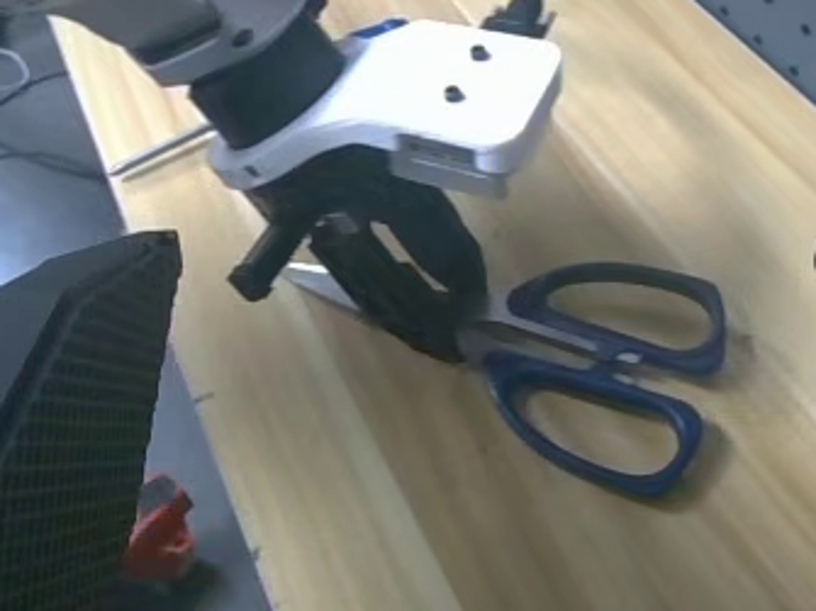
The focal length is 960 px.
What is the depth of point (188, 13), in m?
0.264
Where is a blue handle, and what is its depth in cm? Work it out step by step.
Position in the image: (515, 373)
Edge pixels: (486, 373), (687, 464)
Size in the image = √((687 - 486)² + (464 - 373)²) = 221 px
Real size ≈ 7.5 cm
Distance from the camera = focal length · real size / size in the image = 960 · 7.5 / 221 = 32.6 cm
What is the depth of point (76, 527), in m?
0.076
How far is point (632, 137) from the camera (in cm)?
41.6
